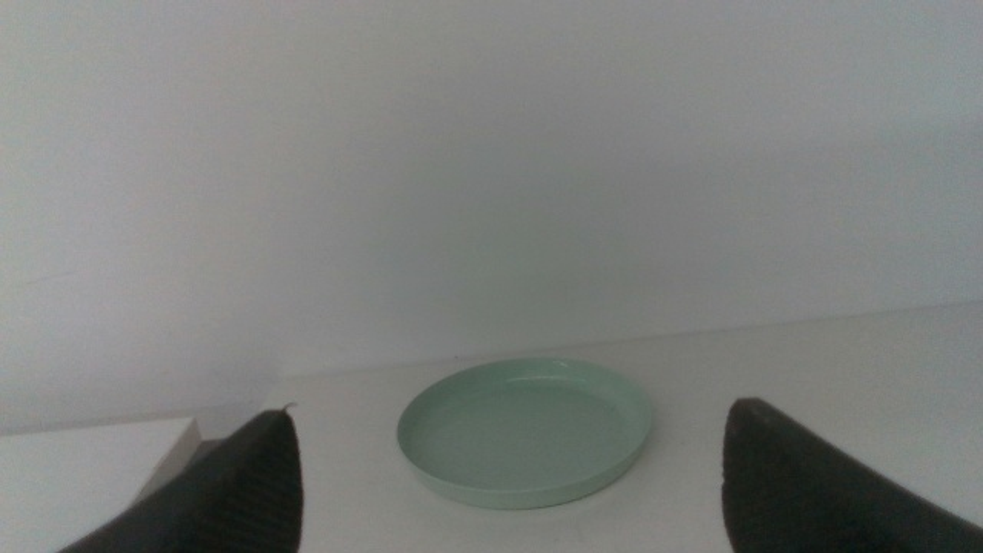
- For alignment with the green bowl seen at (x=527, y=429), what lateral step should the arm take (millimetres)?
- 25 millimetres right
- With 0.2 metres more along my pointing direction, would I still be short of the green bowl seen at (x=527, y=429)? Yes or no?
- yes
